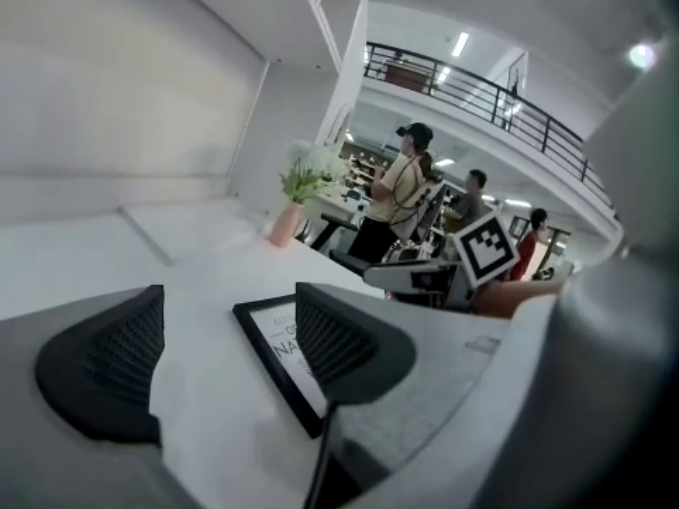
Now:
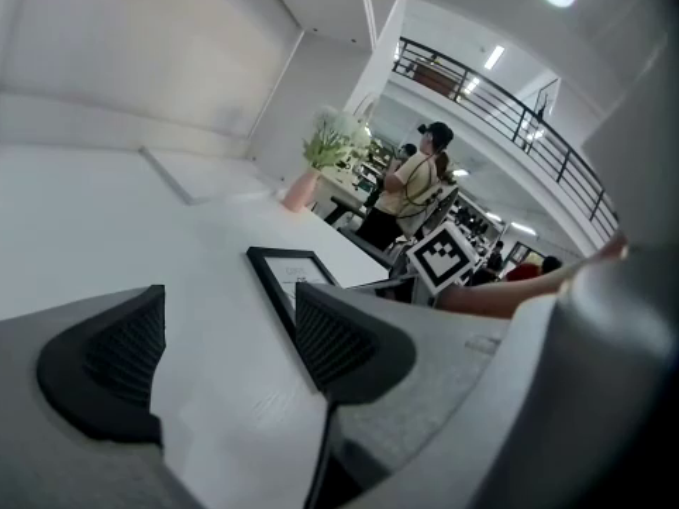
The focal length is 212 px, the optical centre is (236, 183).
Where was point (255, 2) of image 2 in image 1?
[215, 43]
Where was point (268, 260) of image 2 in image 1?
[254, 315]
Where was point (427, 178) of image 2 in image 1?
[413, 180]
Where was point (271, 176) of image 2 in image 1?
[255, 211]
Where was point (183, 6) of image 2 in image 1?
[142, 62]
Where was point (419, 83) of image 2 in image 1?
[391, 84]
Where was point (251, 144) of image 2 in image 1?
[231, 181]
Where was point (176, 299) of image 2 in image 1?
[166, 372]
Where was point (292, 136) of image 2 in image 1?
[269, 171]
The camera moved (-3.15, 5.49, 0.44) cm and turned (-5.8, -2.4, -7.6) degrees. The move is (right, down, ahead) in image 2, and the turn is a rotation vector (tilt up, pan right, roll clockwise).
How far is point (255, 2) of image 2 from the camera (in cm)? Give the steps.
In image 1: (215, 43)
Lens distortion: too large to triangulate
Depth ≈ 44.3 cm
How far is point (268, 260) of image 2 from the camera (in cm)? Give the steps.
In image 1: (254, 315)
Lens distortion: too large to triangulate
Depth ≈ 31.1 cm
